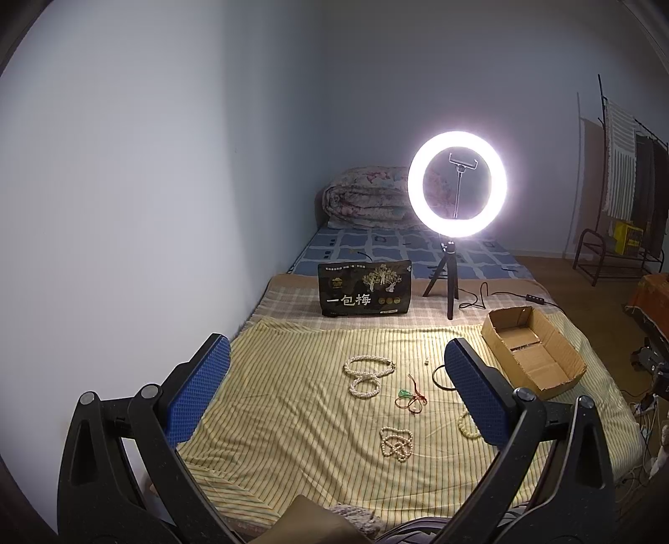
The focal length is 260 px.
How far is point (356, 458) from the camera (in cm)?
31.8
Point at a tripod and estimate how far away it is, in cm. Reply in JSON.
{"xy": [456, 188], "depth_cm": 56.1}
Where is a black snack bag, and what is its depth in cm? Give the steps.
Location: (365, 288)
Endpoints: (319, 289), (411, 287)
Span in the image = sqrt((411 - 319)^2 + (289 - 287)^2) = 92 px
Physical span ≈ 23.9 cm
Depth = focal length * physical span / span in the image = 260 * 23.9 / 92 = 67.5 cm
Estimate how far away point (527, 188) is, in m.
1.594
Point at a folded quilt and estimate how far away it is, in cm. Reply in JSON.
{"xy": [368, 196], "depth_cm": 134.7}
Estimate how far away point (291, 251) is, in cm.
103.8
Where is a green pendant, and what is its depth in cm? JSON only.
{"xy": [403, 393], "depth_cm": 43.2}
